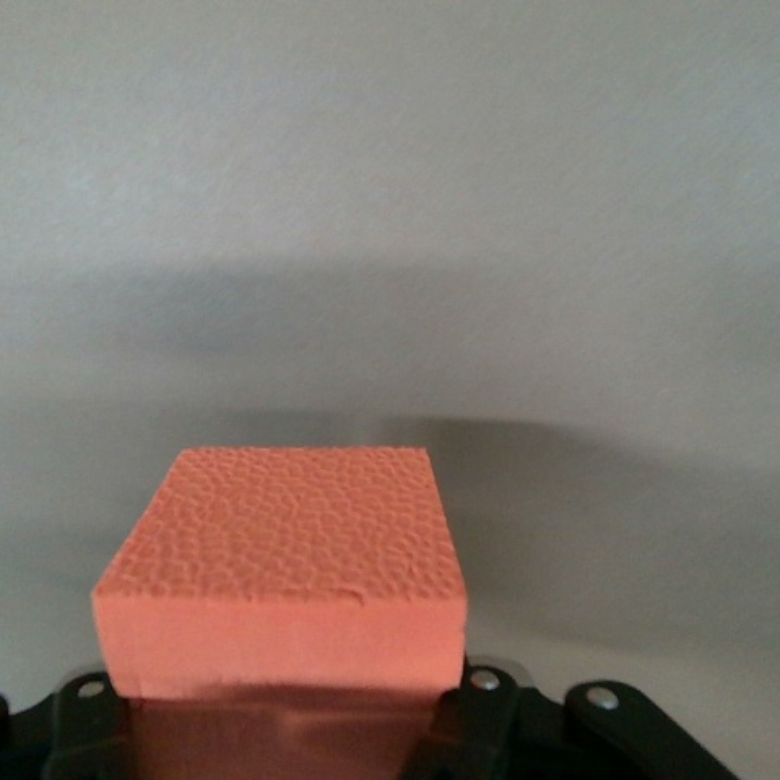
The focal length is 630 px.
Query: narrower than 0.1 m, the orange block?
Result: yes
